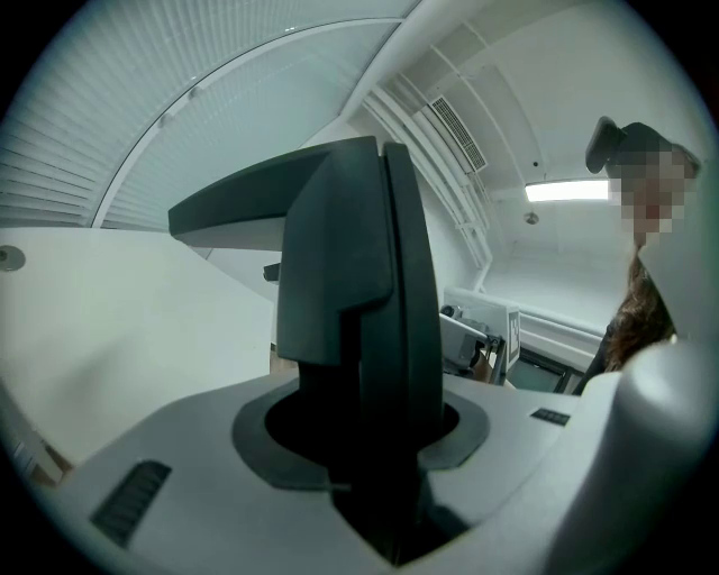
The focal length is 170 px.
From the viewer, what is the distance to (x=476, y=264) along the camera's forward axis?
2.533 m

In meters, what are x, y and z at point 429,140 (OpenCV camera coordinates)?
(0.729, -1.526, 1.382)

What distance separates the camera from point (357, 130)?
1.374 metres

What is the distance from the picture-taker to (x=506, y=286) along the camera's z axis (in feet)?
7.527

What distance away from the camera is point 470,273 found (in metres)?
3.015

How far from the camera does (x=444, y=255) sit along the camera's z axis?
2508 millimetres

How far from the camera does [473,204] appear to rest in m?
1.778

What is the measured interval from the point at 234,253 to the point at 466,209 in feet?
8.503

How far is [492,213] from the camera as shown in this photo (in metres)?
1.963

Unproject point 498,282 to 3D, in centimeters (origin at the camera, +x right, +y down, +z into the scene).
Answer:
(232.2, -6.0, 239.4)

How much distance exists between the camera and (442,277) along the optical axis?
263.7cm

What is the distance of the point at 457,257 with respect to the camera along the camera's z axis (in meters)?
2.712

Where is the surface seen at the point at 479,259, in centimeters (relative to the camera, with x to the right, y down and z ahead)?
(192.9, -42.4, 240.8)
